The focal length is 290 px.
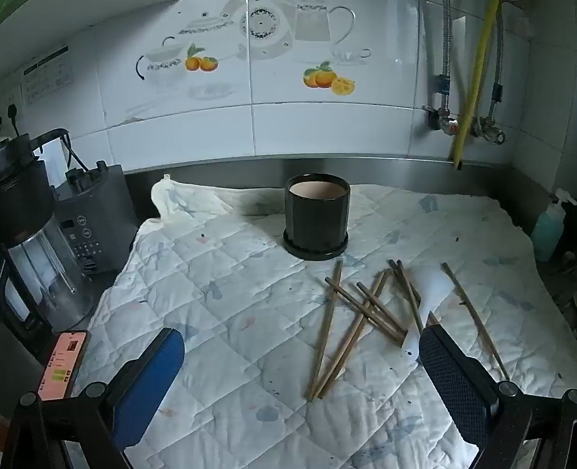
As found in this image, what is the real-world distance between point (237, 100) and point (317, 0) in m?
0.254

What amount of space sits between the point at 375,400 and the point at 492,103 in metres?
0.621

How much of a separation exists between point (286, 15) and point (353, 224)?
1.412 feet

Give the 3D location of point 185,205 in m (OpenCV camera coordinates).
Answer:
(-0.219, -0.062, 0.577)

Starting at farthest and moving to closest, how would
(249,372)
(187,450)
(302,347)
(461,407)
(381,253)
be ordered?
1. (381,253)
2. (302,347)
3. (249,372)
4. (187,450)
5. (461,407)

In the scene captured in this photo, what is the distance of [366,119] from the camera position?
0.534m

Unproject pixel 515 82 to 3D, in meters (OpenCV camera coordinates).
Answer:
(0.542, -0.378, 0.451)

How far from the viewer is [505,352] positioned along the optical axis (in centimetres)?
27.6

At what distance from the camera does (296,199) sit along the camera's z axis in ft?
1.379

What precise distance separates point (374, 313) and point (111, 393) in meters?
0.354

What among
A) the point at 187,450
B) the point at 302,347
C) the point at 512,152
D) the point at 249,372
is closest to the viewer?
the point at 187,450

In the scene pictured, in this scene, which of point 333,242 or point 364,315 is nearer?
point 364,315

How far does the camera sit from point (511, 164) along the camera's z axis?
1.879 ft

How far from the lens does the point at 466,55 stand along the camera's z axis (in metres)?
0.436

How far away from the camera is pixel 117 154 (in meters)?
0.541

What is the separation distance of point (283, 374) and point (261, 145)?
431 millimetres

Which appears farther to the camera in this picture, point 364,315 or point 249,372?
point 364,315

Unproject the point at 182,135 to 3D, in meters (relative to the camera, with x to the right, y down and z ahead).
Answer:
(-0.219, -0.205, 0.536)

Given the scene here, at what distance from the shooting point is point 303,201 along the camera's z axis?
1.361 feet

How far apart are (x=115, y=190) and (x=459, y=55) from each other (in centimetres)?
74.0

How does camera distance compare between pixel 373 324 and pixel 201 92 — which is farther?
pixel 201 92

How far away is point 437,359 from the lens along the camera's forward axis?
0.085m

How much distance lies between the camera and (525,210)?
0.517 m
